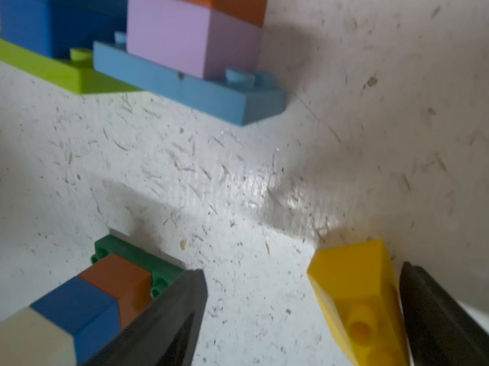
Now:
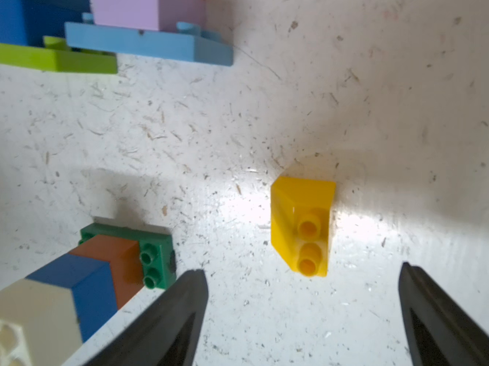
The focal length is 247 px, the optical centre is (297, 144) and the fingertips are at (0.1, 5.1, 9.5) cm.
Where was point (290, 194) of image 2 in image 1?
[326, 285]
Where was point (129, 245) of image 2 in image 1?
[140, 278]
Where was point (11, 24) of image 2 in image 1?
[36, 30]
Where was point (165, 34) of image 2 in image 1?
[210, 84]
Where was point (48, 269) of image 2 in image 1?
[54, 298]
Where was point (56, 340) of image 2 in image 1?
out of view
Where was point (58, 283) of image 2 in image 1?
[62, 324]
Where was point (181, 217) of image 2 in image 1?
[199, 256]
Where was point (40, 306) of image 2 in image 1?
[40, 350]
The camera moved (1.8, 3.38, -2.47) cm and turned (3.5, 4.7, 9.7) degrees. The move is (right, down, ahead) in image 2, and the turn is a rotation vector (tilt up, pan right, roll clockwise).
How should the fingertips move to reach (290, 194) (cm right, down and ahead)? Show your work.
Same point in image 1: (326, 285)
Lens distortion: small
Corrected for the turn = (326, 285) rotated by (-3.5, -4.7, -9.7) degrees = (332, 299)
Shift in y = 299 - 194 = 105 px
Pixels from centre = 299 - 144 = 155 px
Depth = (focal length × move down - pixels from centre × move ahead) / shift = (247 × 3.38 - 155 × (-2.47)) / 105 = (834.86 - (-382.85)) / 105 = 1217.71 / 105 = 11.6 cm
Right of the camera ≈ -0.3 cm
Down from the camera ≈ 2.2 cm
From the fingertips = (right, down, depth) - fingertips = (-0.3, 2.2, 11.6) - (0.1, 5.1, 9.5) = (-0.4, -2.9, 2.1) cm
If I closed now, would that point be between the fingertips? no
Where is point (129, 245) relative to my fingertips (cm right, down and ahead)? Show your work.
Same point in image 1: (140, 278)
Lens distortion: small
Corrected for the turn = (140, 278) rotated by (-3.5, -4.7, -9.7) degrees = (132, 336)
Shift in y = 336 - 245 = 91 px
Pixels from centre = 336 - 144 = 192 px
Depth = (focal length × move down - pixels from centre × move ahead) / shift = (247 × 3.38 - 192 × (-2.47)) / 91 = (834.86 - (-474.24)) / 91 = 1309.1 / 91 = 14.4 cm
Right of the camera ≈ -9.9 cm
Down from the camera ≈ 5.5 cm
From the fingertips = (right, down, depth) - fingertips = (-9.9, 5.5, 14.4) - (0.1, 5.1, 9.5) = (-10.0, 0.4, 4.9) cm
If I closed now, would that point be between the fingertips? no
